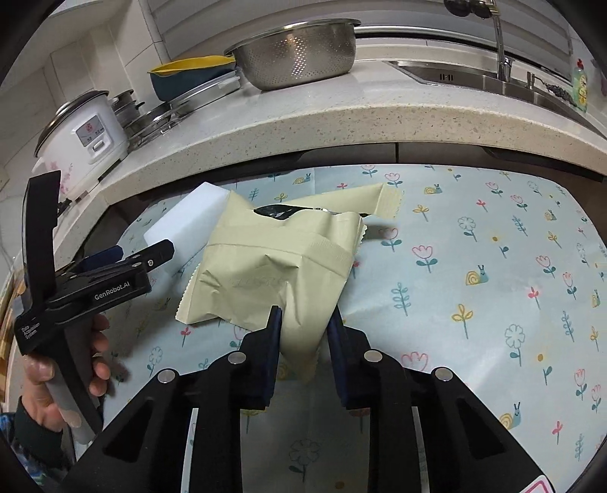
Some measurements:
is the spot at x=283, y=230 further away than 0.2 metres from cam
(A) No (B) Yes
A
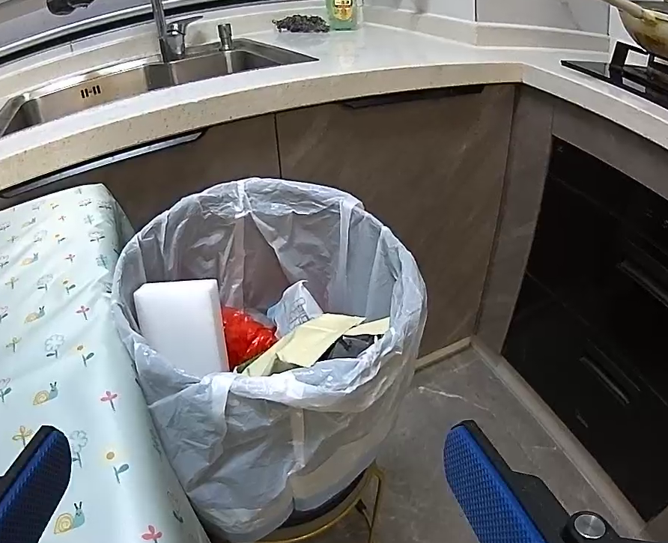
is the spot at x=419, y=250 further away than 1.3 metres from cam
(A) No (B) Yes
A
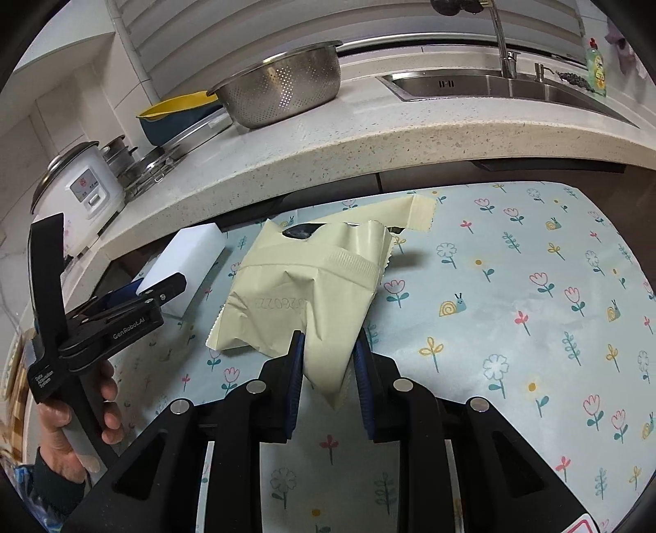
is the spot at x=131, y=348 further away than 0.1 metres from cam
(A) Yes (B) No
A
